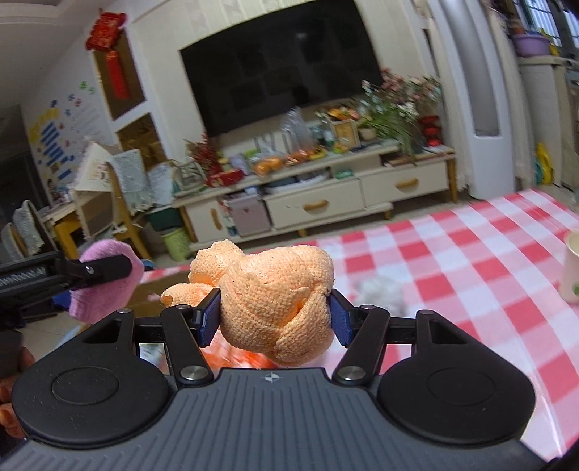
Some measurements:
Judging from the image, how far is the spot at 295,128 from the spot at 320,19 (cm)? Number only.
70
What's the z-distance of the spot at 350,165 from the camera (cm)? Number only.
132
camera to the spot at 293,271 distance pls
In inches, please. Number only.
5
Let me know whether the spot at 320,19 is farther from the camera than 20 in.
Yep.
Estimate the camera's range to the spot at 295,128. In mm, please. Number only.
1328
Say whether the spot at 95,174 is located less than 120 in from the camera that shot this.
Yep.
